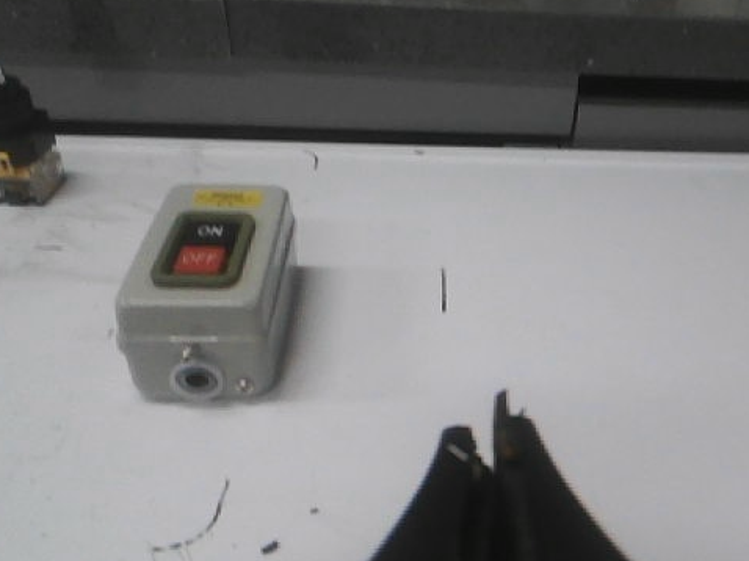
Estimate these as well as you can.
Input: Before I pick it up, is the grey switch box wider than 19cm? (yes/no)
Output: no
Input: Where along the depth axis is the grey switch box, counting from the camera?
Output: Roughly 30.3cm from the viewpoint.
